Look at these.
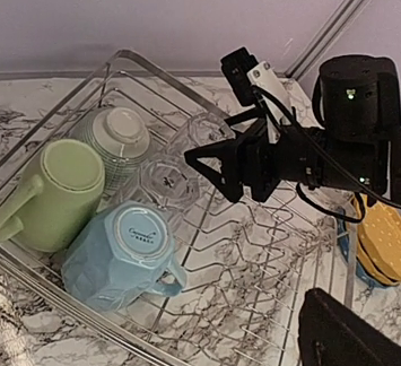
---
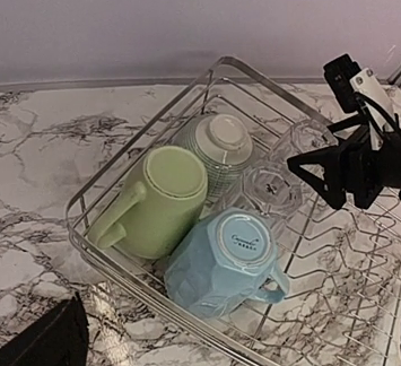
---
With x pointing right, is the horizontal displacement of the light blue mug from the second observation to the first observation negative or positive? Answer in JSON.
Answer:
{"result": "negative"}
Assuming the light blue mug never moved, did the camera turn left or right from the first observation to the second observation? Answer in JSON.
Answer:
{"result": "left"}
